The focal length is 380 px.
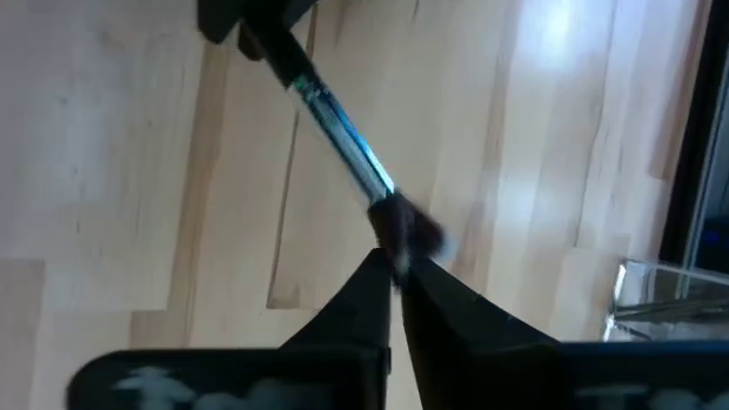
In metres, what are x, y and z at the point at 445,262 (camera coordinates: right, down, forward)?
(0.049, 0.035, 0.235)

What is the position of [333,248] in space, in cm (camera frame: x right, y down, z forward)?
(-1.6, 2.3, 19.9)

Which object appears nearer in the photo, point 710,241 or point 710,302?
point 710,302

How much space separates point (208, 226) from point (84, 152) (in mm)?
54

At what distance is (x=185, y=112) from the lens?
0.160 meters

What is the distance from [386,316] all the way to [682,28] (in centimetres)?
40.9

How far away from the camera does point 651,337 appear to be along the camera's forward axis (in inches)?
12.06

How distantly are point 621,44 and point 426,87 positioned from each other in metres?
0.189

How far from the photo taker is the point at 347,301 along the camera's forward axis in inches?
2.88

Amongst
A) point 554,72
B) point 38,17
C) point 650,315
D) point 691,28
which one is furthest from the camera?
point 691,28

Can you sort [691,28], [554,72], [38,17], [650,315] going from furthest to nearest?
[691,28], [650,315], [554,72], [38,17]

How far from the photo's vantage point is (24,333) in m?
0.144

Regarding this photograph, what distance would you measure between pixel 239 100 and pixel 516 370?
0.159 m

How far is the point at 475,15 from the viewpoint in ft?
0.730

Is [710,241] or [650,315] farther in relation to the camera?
[710,241]

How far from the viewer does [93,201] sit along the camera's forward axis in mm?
149

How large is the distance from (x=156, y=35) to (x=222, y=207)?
74mm

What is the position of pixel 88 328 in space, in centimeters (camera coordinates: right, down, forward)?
(-11.2, 5.0, 15.4)

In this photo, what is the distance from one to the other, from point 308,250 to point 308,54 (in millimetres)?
95

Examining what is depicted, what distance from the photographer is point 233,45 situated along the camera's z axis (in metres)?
0.165

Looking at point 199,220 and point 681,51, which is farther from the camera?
point 681,51

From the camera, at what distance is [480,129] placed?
0.235 metres

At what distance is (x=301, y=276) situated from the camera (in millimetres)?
193
